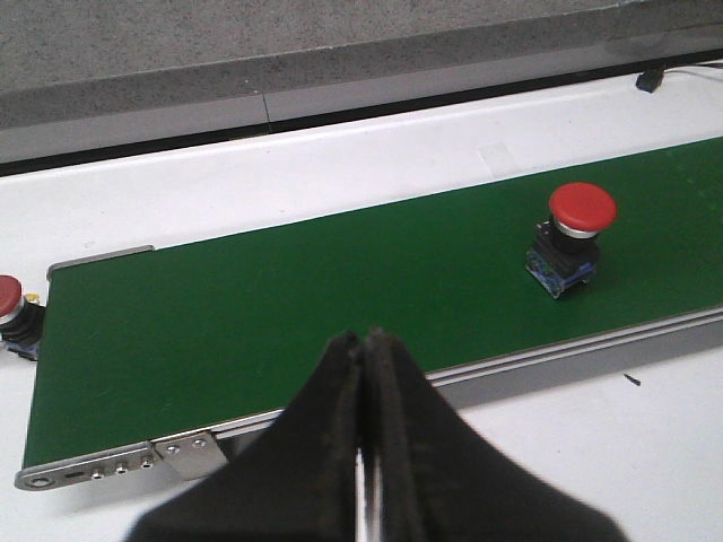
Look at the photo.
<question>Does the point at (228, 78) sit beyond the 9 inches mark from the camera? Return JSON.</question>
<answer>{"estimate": true}</answer>
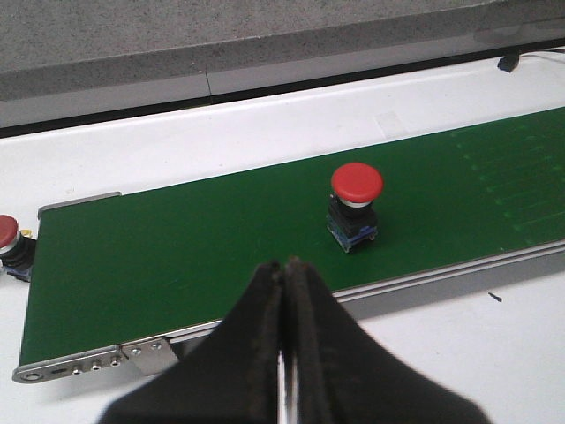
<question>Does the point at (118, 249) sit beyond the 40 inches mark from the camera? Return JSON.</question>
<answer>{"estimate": false}</answer>
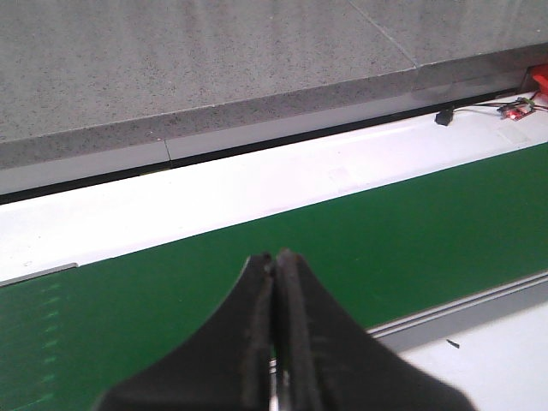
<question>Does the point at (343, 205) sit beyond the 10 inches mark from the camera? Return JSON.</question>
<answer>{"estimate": true}</answer>
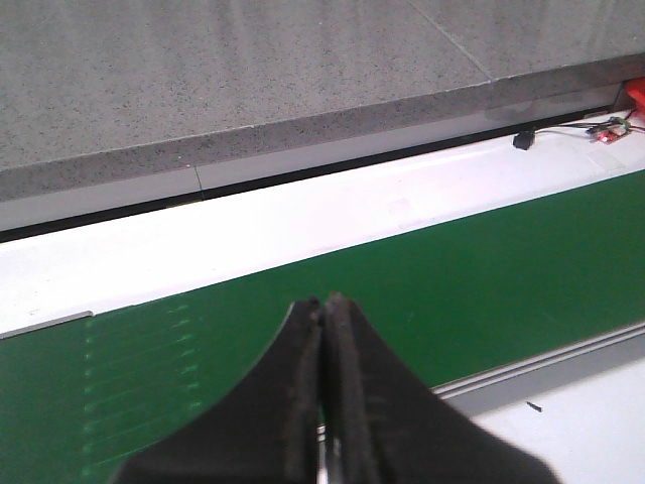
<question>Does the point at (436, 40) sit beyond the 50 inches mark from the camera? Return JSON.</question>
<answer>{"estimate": false}</answer>
